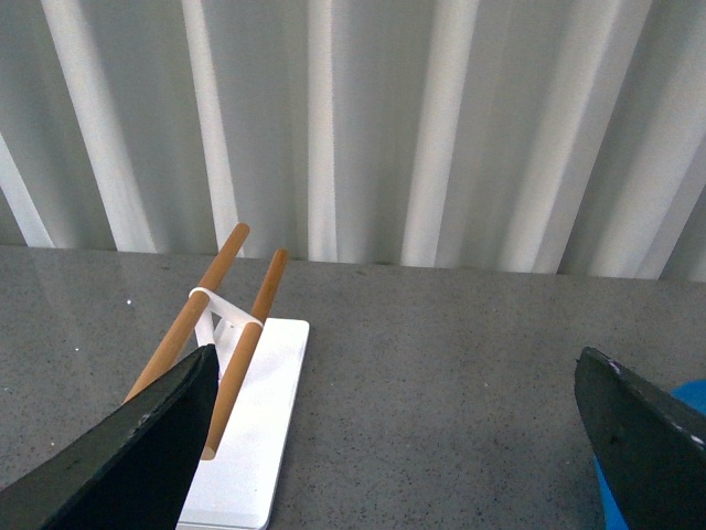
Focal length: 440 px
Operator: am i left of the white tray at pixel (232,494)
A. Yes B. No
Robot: B
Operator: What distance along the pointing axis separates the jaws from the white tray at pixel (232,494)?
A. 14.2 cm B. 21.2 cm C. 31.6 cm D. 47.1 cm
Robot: A
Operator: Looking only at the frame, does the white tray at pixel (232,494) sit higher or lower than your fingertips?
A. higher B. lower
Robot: B
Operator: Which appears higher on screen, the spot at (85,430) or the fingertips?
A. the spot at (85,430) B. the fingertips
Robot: B
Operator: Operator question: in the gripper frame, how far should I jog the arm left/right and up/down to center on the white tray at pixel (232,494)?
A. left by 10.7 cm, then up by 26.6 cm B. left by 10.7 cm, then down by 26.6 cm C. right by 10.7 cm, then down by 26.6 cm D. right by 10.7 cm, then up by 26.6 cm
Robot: B
